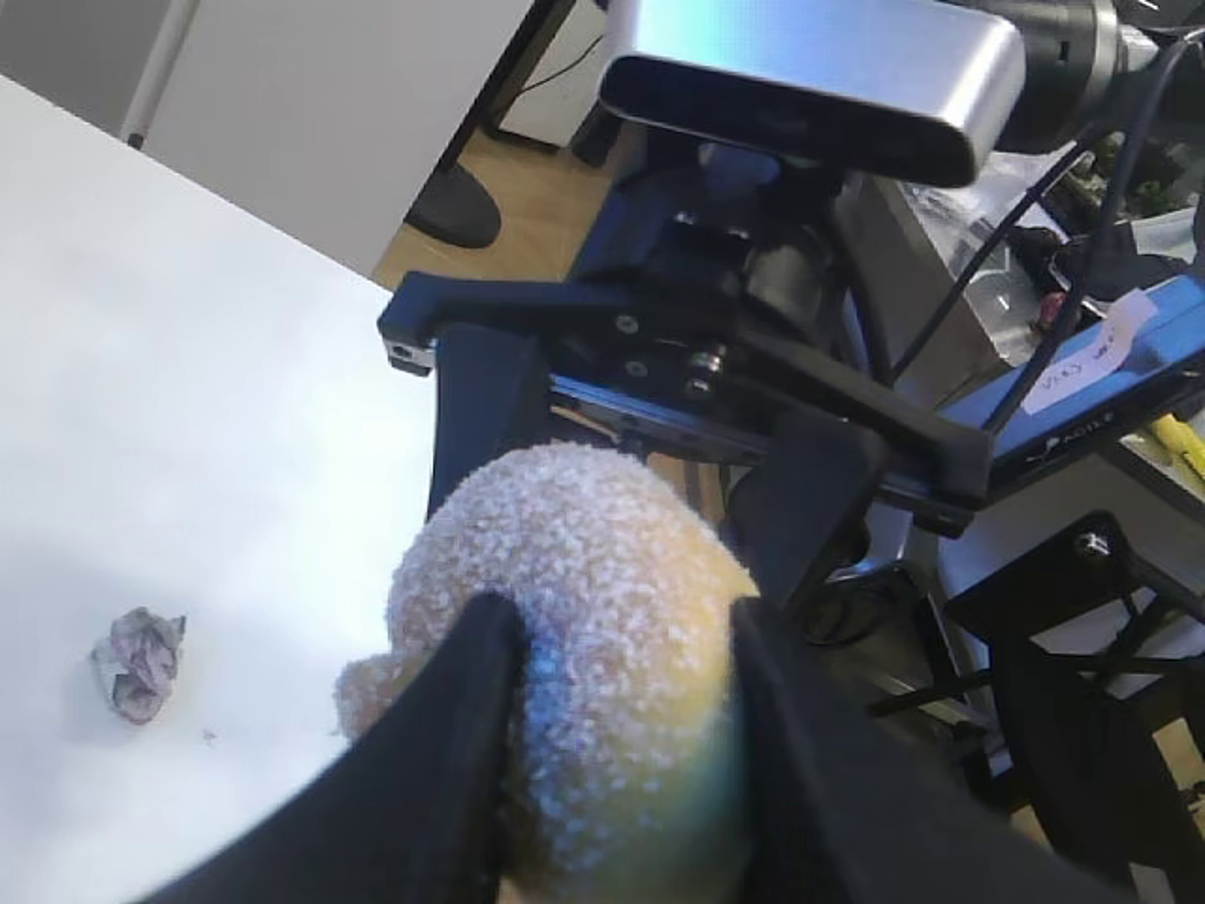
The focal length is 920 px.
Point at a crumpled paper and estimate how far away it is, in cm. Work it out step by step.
Location: (142, 660)
Edge pixels: (124, 717), (144, 608)
Apparent size = sqrt((144 - 124)**2 + (717 - 608)**2) = 111 px
Actual size ~ 4.3 cm
Distance = focal length * actual size / apparent size = 920 * 4.3 / 111 = 35.6 cm
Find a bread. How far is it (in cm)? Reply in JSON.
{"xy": [567, 603], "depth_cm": 9.7}
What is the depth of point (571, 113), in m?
2.96
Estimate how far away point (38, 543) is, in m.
0.41
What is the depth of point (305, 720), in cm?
42.3
